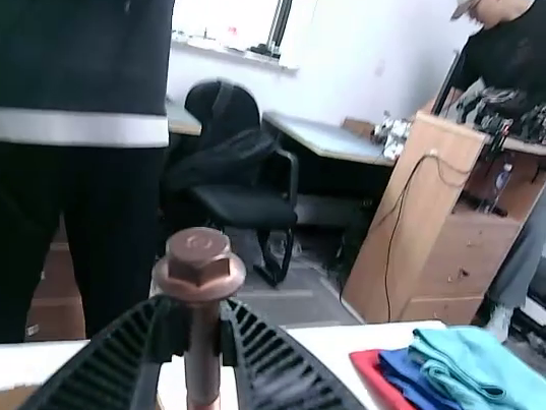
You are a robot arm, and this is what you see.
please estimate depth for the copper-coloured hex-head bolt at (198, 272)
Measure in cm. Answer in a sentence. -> It's about 11.5 centimeters away.
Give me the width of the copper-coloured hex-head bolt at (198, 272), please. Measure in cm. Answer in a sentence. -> It measures about 2.1 centimeters.
